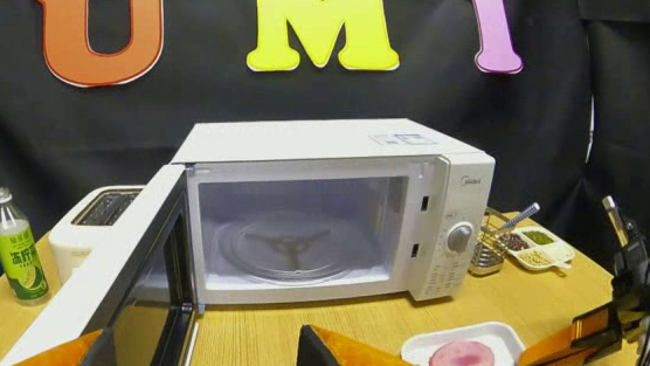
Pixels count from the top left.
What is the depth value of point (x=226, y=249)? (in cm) It's about 54 cm away.
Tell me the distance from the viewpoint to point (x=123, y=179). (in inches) I'd estimate 28 in.
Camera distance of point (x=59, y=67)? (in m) Around 0.59 m.
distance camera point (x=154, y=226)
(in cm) Maybe 27 cm.
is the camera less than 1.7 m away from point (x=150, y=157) Yes.
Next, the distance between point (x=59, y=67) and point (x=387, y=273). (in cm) Approximately 76 cm.
